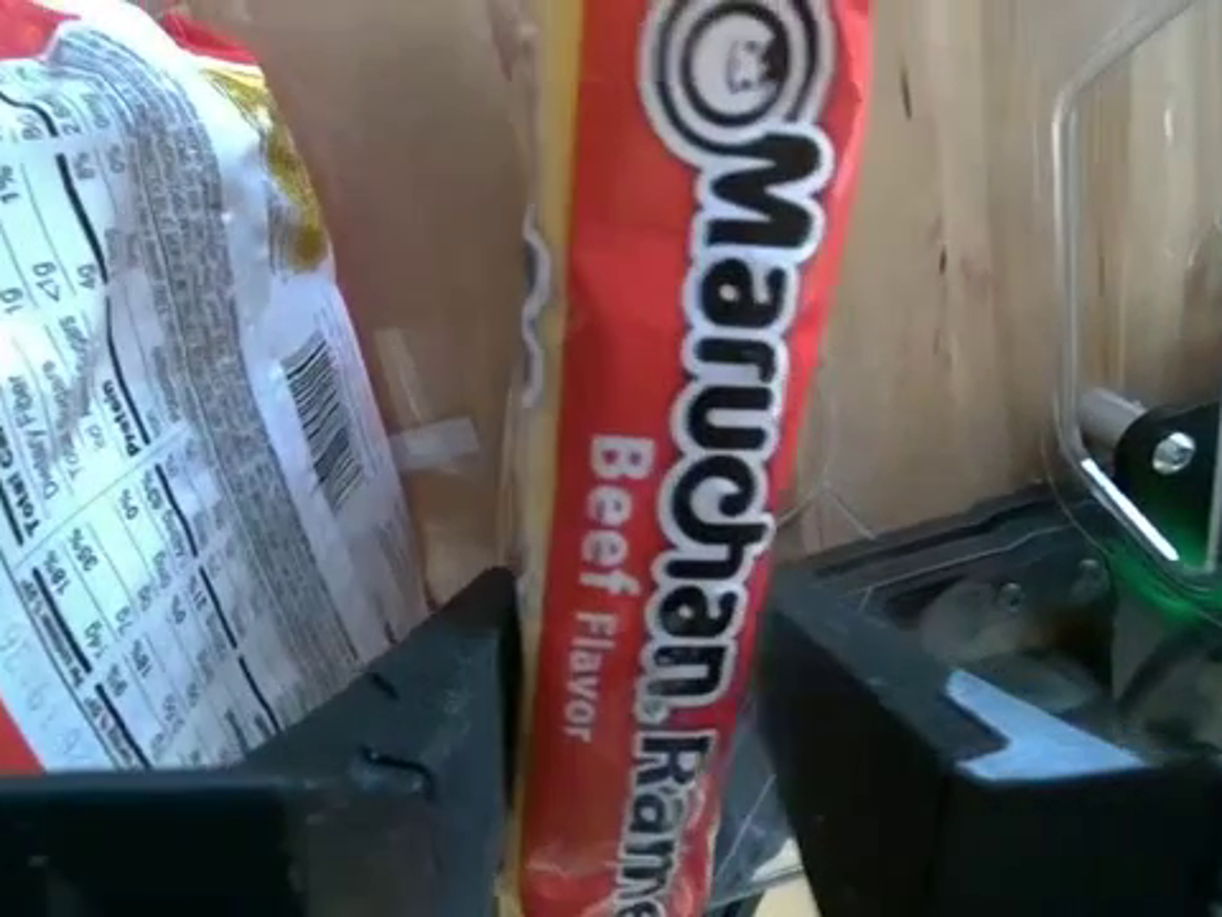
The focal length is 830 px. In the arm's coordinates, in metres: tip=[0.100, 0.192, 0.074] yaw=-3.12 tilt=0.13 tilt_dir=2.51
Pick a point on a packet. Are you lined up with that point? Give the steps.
Packet: pixel (701, 90)
Going straight down, the gripper lands at: (645, 601)
Error right in the picture: about -0.004 m
Error up in the picture: about 0.062 m
Picture right, in the arm's axes = (cos(yaw), sin(yaw)) = (cos(-3.12), sin(-3.12)) = (-1.000, -0.022)
Picture up, in the arm's axes = (-sin(yaw), cos(yaw)) = (0.022, -1.000)
Move = error right * picture right + error up * picture up = -0.004 * (-1.000, -0.022) + 0.062 * (0.022, -1.000) = (0.005, -0.062) m
Goal = tip + move = (0.100, 0.192) + (0.005, -0.062) = (0.105, 0.130) m
Length of the move = sqrt(0.005^2 + (-0.062)^2) = 0.062 m
Lined up (within 0.02 m)? 0.062 >= 0.02, so no
